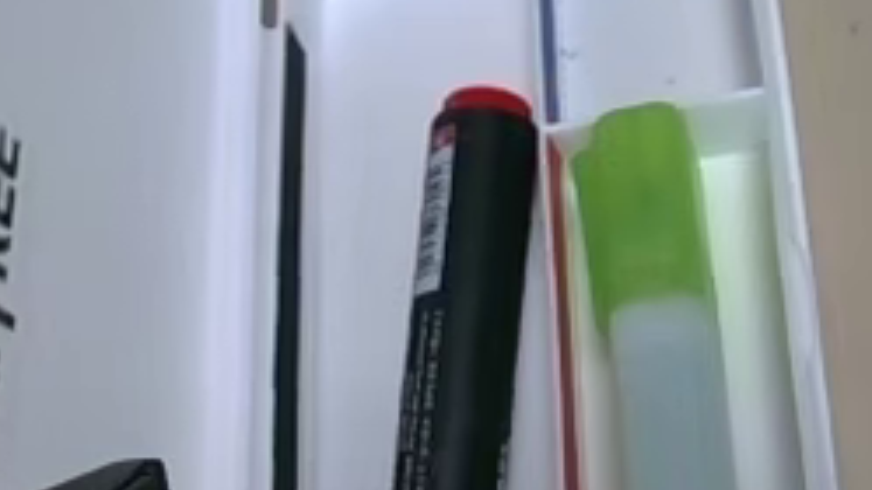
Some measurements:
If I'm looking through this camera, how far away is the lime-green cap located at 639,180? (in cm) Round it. Estimated at 21 cm.
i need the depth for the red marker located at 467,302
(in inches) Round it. Maybe 9 in.
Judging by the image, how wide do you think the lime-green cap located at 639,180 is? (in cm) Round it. 2 cm wide.
